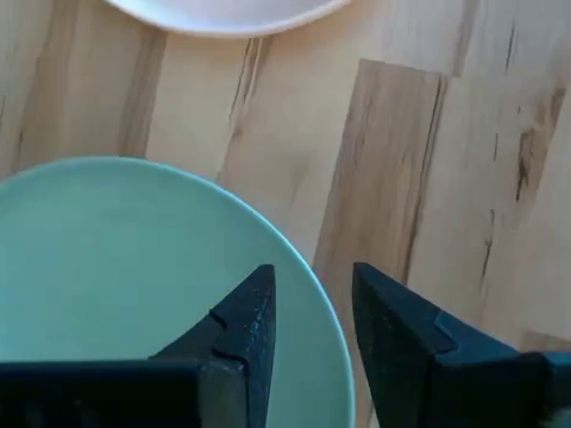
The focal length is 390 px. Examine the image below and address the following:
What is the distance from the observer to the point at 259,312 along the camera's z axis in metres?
0.074

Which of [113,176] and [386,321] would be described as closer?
[386,321]

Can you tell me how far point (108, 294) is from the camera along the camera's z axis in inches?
7.19

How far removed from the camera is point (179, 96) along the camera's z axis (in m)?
0.179

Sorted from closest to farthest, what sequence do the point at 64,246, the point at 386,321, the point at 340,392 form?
the point at 386,321
the point at 340,392
the point at 64,246

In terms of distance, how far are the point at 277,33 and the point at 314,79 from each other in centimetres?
2.6

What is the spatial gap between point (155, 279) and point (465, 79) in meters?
0.167

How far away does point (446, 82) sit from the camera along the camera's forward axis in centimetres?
17.0

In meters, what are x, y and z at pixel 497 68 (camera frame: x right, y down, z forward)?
(0.092, -0.063, 0.168)

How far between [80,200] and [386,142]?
0.452ft

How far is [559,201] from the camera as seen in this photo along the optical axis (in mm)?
170

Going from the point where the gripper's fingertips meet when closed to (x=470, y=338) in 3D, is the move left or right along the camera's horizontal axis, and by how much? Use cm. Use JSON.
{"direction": "right", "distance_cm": 2.2}

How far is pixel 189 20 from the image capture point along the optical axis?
0.513ft

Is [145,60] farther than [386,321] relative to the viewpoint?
Yes

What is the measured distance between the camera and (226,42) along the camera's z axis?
0.576 ft

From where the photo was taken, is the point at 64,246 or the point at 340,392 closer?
the point at 340,392

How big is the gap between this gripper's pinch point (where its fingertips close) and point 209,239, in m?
0.073

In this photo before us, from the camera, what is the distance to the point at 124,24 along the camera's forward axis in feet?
0.586

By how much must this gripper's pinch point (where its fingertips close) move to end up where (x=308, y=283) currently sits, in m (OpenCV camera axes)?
(0.001, 0.008, 0.042)

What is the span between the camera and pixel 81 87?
0.599 ft

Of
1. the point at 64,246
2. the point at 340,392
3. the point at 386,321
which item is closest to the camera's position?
the point at 386,321

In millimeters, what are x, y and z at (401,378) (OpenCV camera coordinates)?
(22, 31, 72)

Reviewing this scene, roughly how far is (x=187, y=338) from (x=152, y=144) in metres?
0.137

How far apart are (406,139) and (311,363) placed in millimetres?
106

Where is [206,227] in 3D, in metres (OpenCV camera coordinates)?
(-0.034, 0.006, 0.166)

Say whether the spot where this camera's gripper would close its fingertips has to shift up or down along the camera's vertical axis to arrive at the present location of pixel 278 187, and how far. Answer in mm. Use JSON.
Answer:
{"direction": "up", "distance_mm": 31}

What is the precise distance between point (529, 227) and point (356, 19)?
12.0 centimetres
